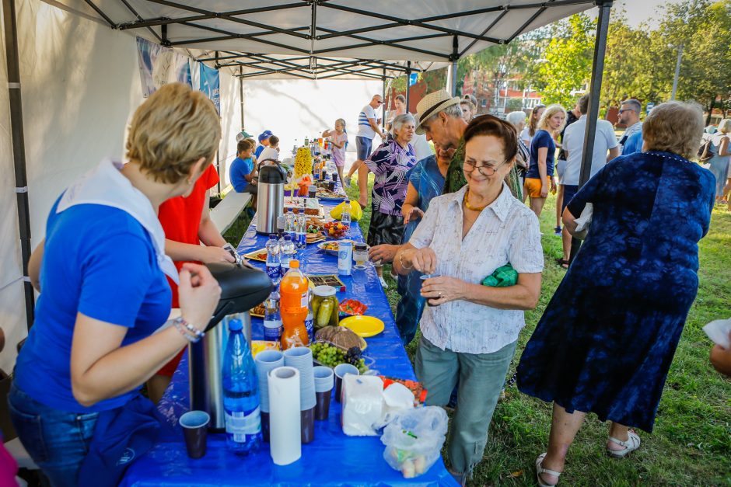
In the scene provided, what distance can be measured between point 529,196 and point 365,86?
846cm

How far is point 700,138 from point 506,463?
1875 mm

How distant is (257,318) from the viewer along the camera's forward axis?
2.10 meters

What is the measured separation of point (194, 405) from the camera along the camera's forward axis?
1.30 metres

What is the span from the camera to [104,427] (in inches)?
44.5

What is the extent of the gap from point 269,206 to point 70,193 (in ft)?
8.07

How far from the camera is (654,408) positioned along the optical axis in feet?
7.09

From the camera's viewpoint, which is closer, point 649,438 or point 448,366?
point 448,366

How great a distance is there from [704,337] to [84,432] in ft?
16.0

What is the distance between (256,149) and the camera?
9.77m

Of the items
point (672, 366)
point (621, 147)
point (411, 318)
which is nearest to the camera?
point (411, 318)

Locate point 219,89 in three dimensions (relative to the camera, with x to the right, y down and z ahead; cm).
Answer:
(-301, -318, 974)

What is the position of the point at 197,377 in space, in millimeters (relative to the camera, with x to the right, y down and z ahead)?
(-450, 359, 1261)

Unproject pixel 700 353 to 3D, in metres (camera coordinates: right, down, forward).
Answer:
(2.82, 0.93, 3.98)

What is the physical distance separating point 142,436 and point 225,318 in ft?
1.22

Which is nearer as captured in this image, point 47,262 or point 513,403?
point 47,262

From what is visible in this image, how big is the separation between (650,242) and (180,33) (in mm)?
5598

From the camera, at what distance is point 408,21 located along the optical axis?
5113 mm

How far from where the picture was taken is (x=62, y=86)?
340 centimetres

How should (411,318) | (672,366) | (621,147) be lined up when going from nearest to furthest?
1. (411,318)
2. (672,366)
3. (621,147)

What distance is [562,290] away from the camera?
2283 millimetres

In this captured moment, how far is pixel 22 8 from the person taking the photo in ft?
9.29

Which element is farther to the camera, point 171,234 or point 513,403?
point 513,403
